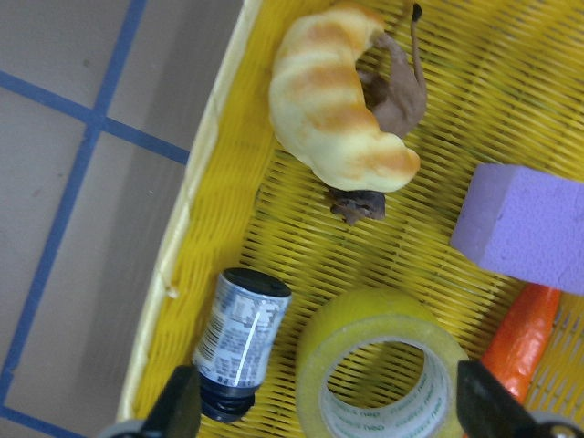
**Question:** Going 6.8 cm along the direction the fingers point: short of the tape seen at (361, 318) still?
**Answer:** yes

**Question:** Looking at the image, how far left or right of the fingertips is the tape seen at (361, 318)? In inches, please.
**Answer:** right: 1 in

